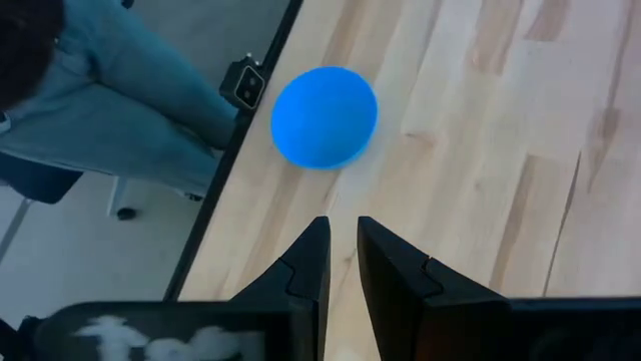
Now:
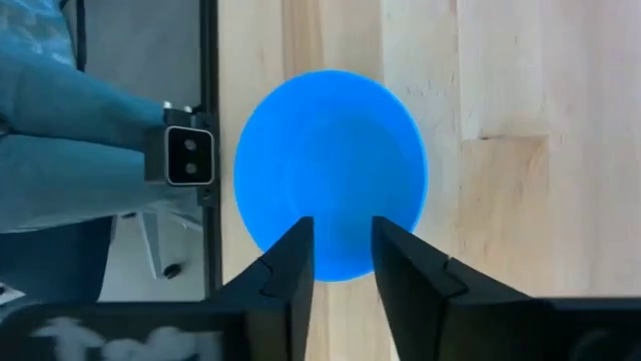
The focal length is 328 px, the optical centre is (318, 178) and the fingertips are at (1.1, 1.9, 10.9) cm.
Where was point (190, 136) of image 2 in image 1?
[254, 77]
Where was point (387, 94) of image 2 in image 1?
[371, 93]
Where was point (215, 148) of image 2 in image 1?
[262, 92]
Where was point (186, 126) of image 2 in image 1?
[254, 70]
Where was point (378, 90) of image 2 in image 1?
[367, 89]
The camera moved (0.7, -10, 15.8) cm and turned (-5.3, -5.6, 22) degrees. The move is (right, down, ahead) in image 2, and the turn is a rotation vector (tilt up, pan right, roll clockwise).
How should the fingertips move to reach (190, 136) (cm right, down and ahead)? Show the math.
Same point in image 1: (254, 77)
Lens distortion: small
With the camera's turn undone = (254, 77) rotated by (5.3, 5.6, -22) degrees = (246, 72)
Shift in y = 72 - 136 = -64 px
Pixels from centre = 72 - 178 = -106 px
Depth = (focal length × move down - pixels from centre × move ahead) / shift = (328 × (-10) - (-106) × 15.8) / (-64) = (-3280 - (-1674.8)) / (-64) = -1605.2 / (-64) = 25.1 cm
Right of the camera = (x - centre x) × depth / focal length = (190 - 318) × 25.1 / 328 = -9.8 cm
Down from the camera = (y - centre y) × depth / focal length = (136 - 178) × 25.1 / 328 = -3.2 cm
From the fingertips = (right, down, depth) - fingertips = (-9.8, -3.2, 25.1) - (1.1, 1.9, 10.9) = (-10.9, -5.1, 14.2) cm
Between the fingers? no
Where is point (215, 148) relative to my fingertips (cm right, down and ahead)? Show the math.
Same point in image 1: (262, 92)
Lens distortion: small
With the camera's turn undone = (262, 92) rotated by (5.3, 5.6, -22) degrees = (259, 83)
Shift in y = 83 - 148 = -65 px
Pixels from centre = 83 - 178 = -95 px
Depth = (focal length × move down - pixels from centre × move ahead) / shift = (328 × (-10) - (-95) × 15.8) / (-65) = (-3280 - (-1501)) / (-65) = -1779 / (-65) = 27.4 cm
Right of the camera = (x - centre x) × depth / focal length = (215 - 318) × 27.4 / 328 = -8.6 cm
Down from the camera = (y - centre y) × depth / focal length = (148 - 178) × 27.4 / 328 = -2.5 cm
From the fingertips = (right, down, depth) - fingertips = (-8.6, -2.5, 27.4) - (1.1, 1.9, 10.9) = (-9.7, -4.4, 16.5) cm
Between the fingers? no
